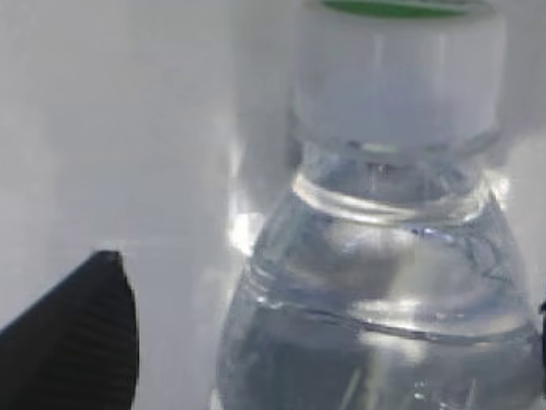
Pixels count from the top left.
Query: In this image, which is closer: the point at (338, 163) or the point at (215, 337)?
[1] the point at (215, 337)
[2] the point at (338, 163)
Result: [2] the point at (338, 163)
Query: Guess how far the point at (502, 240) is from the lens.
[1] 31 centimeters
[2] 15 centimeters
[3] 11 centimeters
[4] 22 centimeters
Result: [2] 15 centimeters
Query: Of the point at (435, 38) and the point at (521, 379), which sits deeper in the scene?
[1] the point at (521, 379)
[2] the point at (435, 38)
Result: [1] the point at (521, 379)
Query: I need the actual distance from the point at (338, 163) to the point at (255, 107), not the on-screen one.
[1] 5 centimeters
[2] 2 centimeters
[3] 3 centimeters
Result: [2] 2 centimeters
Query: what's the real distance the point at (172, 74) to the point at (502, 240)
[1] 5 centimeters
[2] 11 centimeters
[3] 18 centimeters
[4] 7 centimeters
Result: [4] 7 centimeters
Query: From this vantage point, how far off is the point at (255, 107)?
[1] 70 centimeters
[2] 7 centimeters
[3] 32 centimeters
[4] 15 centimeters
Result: [4] 15 centimeters
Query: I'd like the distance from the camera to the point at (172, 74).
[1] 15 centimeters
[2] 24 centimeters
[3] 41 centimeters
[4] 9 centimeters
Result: [1] 15 centimeters
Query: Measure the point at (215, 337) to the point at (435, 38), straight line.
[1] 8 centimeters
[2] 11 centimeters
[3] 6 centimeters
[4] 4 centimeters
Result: [1] 8 centimeters
